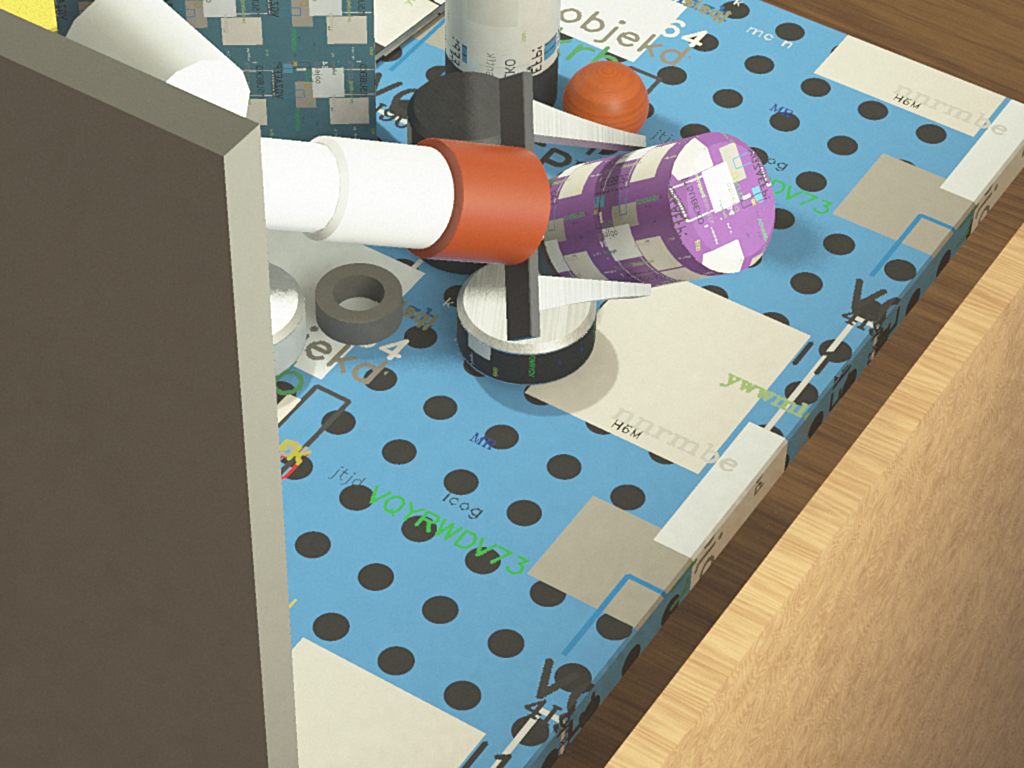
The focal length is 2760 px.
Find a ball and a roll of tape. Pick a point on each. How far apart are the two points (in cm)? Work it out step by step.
Ball: at (608, 96), depth ~ 178.4 cm
Roll of tape: at (359, 321), depth ~ 167.7 cm
Difference across the image ~ 21.4 cm
Depth difference = 178.4 - 167.7 = 10.7 cm
Straight-line distance = sqrt(difference across the image**2 + depth difference**2) = sqrt(21.4**2 + 10.7**2) = 23.9 cm
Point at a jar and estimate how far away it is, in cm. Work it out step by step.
Pixel: (660, 214)
Opposite edges: (640, 149), (665, 284)
Apparent size = sqrt((665 - 640)**2 + (284 - 149)**2) = 137 px
Real size ~ 6.9 cm
Distance from the camera = focal length * real size / apparent size = 2760 * 6.9 / 137 = 139.0 cm
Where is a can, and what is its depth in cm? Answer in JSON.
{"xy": [524, 357], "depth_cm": 164.6}
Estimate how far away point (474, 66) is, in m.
1.805
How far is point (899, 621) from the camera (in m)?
1.494
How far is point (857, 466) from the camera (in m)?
1.332
